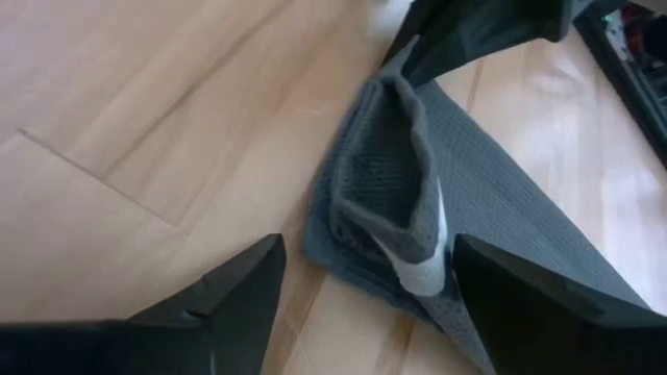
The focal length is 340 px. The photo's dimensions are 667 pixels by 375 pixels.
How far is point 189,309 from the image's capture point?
0.06m

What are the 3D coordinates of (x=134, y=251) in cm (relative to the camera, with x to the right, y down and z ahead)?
(-5.2, 1.6, 8.7)

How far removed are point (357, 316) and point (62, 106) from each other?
10.9cm

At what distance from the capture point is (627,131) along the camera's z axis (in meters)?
0.44

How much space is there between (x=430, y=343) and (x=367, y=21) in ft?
0.50

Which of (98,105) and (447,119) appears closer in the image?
(98,105)

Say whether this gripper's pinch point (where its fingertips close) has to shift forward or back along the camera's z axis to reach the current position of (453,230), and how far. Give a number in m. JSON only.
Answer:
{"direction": "forward", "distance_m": 0.059}

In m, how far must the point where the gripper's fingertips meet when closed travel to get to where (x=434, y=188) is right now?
0.03

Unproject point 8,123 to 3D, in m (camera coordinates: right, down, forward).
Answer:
(-0.077, -0.015, 0.079)

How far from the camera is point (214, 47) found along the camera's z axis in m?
0.12

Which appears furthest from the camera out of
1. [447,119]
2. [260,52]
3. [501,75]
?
[501,75]

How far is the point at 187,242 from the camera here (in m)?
0.10

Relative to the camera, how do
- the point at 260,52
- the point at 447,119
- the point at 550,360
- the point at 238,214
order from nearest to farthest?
the point at 550,360 → the point at 238,214 → the point at 260,52 → the point at 447,119

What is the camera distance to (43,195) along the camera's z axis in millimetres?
79

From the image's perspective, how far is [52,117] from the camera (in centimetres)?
8.4

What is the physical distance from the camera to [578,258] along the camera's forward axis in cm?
23.7

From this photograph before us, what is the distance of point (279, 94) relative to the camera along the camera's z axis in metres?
0.13

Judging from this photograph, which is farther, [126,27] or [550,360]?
[126,27]

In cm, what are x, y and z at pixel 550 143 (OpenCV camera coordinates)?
(17.5, -3.7, 27.3)

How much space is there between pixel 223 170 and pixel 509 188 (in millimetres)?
173

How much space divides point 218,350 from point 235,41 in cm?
10.3

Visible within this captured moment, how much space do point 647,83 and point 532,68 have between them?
31.6 centimetres

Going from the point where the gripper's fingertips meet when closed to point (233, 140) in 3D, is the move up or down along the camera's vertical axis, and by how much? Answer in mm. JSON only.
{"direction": "up", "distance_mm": 34}

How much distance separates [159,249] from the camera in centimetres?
9.1

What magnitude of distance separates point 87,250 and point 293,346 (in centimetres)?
6.3

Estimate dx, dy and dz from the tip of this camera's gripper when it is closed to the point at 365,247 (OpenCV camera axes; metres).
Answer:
(0.001, 0.004, 0.018)

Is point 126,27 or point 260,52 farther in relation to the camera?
point 260,52
